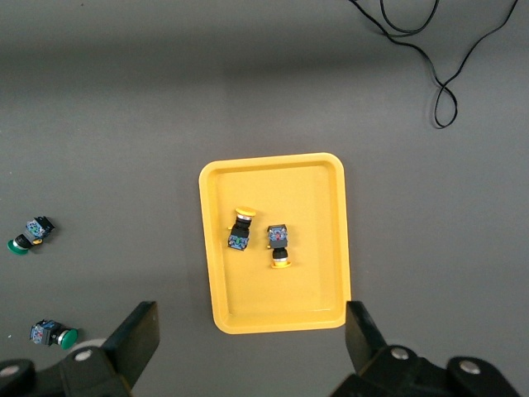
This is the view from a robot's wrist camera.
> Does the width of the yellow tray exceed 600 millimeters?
no
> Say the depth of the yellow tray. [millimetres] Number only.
612
